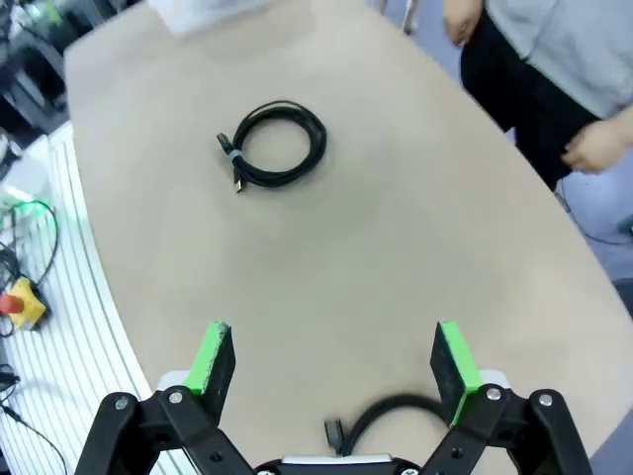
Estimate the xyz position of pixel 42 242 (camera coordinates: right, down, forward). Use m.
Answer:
(-0.607, -0.008, 0.624)

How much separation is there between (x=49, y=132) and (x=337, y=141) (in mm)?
1969

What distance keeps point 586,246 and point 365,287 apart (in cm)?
33.4

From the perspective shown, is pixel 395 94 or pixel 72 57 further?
pixel 72 57

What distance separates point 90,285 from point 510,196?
0.731 meters

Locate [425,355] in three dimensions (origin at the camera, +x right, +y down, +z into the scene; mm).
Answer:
(125, 125, 386)

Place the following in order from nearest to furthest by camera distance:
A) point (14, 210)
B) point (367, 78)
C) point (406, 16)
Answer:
1. point (367, 78)
2. point (14, 210)
3. point (406, 16)

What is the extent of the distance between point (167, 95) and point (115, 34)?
0.305 meters

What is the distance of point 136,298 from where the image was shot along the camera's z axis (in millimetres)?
424

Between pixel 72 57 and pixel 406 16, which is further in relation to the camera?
pixel 406 16

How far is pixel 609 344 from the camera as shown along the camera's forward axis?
367 millimetres

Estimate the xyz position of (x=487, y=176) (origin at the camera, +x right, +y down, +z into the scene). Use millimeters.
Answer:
(235, -97, 451)

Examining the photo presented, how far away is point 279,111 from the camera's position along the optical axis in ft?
1.585

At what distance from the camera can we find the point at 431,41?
1.715m

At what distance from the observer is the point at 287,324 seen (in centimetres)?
40.6

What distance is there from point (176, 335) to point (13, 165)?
58.0 centimetres

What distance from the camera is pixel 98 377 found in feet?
1.748

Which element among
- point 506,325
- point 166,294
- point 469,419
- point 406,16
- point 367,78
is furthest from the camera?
point 406,16

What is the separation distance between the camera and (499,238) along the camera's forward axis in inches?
16.68

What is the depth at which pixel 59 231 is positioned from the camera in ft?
2.066

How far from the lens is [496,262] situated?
41.4 cm

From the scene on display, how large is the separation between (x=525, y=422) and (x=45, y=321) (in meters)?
0.792

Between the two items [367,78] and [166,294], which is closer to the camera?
[166,294]
